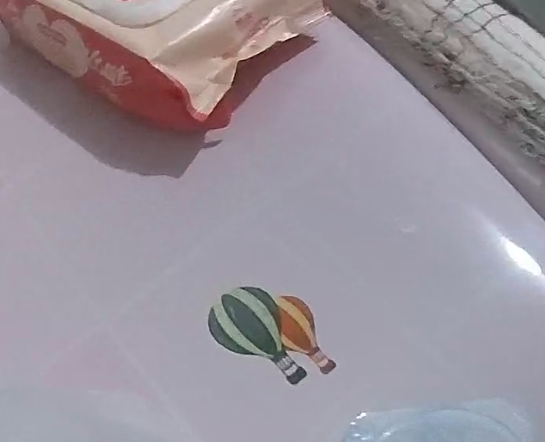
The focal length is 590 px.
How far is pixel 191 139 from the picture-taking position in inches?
11.64

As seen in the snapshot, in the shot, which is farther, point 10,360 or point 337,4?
point 337,4

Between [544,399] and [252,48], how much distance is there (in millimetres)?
218

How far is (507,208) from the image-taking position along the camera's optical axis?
0.905 feet

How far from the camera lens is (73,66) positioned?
0.301 metres

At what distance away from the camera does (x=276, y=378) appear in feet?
0.750

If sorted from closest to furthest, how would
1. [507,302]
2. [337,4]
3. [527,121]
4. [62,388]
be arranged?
[62,388]
[507,302]
[527,121]
[337,4]

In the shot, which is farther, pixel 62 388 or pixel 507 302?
pixel 507 302

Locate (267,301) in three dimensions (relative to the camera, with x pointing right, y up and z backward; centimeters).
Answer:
(-0.2, -3.4, -24.7)

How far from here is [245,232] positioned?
266 mm

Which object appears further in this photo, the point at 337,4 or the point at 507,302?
the point at 337,4

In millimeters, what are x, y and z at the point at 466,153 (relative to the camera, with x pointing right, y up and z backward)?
(98, 37, -292)

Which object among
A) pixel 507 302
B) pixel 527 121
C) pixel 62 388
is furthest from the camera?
pixel 527 121

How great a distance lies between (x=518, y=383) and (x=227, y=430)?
12.6 cm

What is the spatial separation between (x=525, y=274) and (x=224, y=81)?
0.170m

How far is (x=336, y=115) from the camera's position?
0.303 m

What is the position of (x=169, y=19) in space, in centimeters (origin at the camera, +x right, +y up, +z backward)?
(-5.3, 9.9, -27.1)

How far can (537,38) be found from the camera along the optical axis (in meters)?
0.306

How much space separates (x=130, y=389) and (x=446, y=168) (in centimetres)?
18.2

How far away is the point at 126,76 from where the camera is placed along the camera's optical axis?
0.273 meters

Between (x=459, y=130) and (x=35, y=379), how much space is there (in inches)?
9.37

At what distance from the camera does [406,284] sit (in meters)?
0.253

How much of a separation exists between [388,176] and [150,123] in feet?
0.409
